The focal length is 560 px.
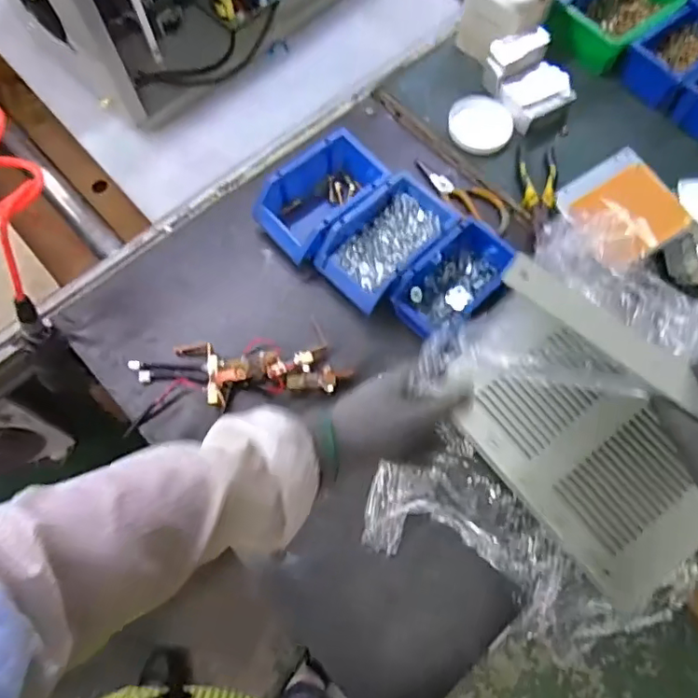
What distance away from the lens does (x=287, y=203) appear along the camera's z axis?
82.3cm

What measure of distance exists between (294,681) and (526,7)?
1.348 meters

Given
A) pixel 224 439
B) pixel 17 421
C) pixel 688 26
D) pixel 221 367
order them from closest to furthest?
1. pixel 224 439
2. pixel 221 367
3. pixel 688 26
4. pixel 17 421

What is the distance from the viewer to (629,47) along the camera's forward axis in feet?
2.881

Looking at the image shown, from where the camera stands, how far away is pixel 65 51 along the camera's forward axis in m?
0.847

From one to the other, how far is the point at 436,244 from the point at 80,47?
0.581 metres

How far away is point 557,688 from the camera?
124.9 cm

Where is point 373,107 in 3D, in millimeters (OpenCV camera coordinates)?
(40, -392, 907)

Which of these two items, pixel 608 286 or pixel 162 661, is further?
pixel 162 661

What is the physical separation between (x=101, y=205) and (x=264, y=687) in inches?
43.29

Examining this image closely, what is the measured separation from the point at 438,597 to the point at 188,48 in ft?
3.015

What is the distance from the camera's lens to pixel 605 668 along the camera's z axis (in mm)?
1261

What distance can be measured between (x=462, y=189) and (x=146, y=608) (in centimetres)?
71.3

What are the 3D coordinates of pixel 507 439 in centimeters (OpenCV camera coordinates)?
(18.3, 10.5, 64.6)

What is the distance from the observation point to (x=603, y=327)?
0.428 metres

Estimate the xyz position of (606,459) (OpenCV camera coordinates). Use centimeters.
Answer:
(29.0, 12.5, 63.1)

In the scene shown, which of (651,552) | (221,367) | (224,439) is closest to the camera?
(224,439)

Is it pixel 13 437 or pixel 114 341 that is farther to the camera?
pixel 13 437

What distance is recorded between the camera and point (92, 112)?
34.14 inches

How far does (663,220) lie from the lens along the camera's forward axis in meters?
0.790

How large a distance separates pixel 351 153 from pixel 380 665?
0.678 metres

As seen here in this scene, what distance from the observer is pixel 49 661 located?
0.284 m

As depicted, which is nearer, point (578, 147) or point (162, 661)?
point (578, 147)
